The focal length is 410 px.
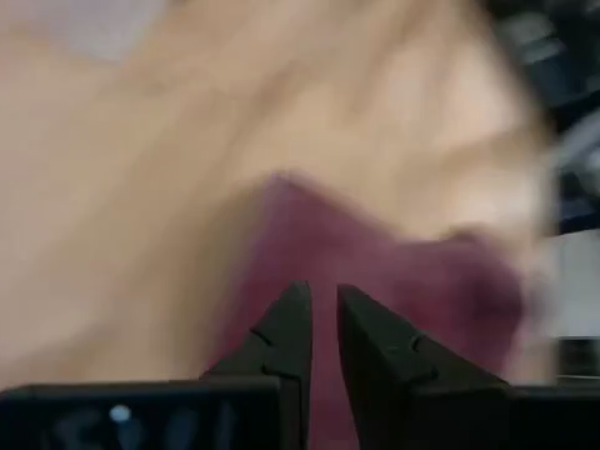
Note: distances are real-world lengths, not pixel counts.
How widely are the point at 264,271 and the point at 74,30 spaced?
146 mm

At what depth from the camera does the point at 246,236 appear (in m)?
0.221

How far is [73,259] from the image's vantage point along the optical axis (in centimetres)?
16.0

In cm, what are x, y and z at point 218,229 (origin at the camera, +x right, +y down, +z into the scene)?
(-4.3, 0.2, 21.1)

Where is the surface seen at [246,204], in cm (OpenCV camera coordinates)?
(-3.0, -1.2, 22.8)

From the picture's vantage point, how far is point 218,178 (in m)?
0.219

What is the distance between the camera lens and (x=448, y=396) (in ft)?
0.164

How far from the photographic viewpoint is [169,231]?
192 mm

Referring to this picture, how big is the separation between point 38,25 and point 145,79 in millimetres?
48

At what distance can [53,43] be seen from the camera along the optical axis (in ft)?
0.572

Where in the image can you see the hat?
[414,281]

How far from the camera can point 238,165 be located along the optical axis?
0.230 metres

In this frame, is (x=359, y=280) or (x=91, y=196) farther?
(x=359, y=280)

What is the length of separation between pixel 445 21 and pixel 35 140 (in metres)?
0.515

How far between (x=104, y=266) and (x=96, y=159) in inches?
1.88

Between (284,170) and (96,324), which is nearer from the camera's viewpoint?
(96,324)

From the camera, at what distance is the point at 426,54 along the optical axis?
45.1 centimetres

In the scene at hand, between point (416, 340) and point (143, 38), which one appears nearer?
point (416, 340)
